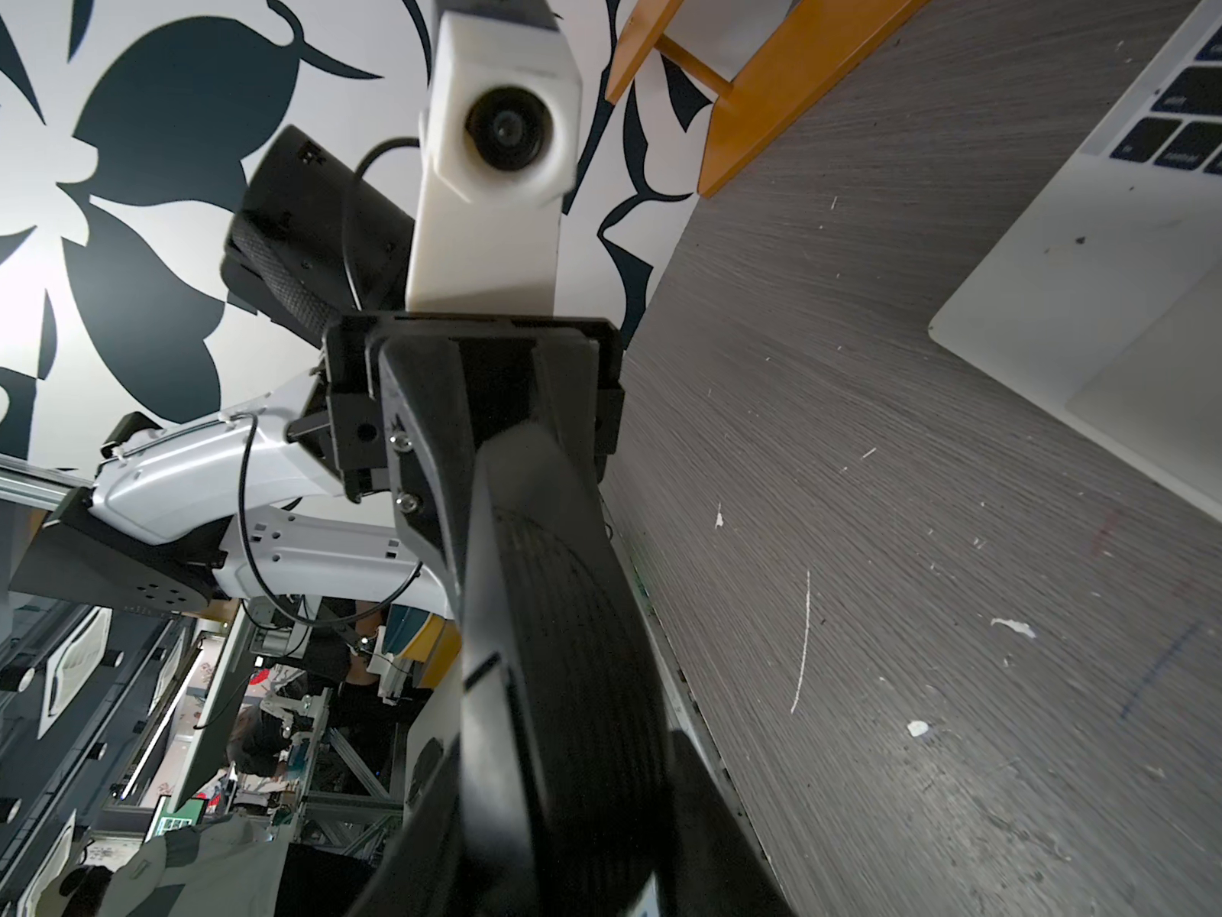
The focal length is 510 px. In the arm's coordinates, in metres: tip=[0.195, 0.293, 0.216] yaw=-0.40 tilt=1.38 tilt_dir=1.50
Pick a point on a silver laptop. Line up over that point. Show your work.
Silver laptop: pixel (1151, 307)
Spot straight below the gripper: (1102, 855)
Gap right in the image ≈ 0.111 m
Gap up in the image ≈ 0.154 m
Image right, in the arm's axes = (cos(yaw), sin(yaw)) = (cos(-0.40), sin(-0.40)) = (0.921, -0.389)
Image up, in the arm's axes = (-sin(yaw), cos(yaw)) = (0.389, 0.921)
Move = gap right * image right + gap up * image up = 0.111 * (0.921, -0.389) + 0.154 * (0.389, 0.921) = (0.162, 0.099) m
Goal = tip + move = (0.195, 0.293) + (0.162, 0.099) = (0.357, 0.392) m
Length of the move = sqrt(0.162^2 + 0.099^2) = 0.190 m
Lined up already (within 0.02 m)? 0.190 >= 0.02, so no
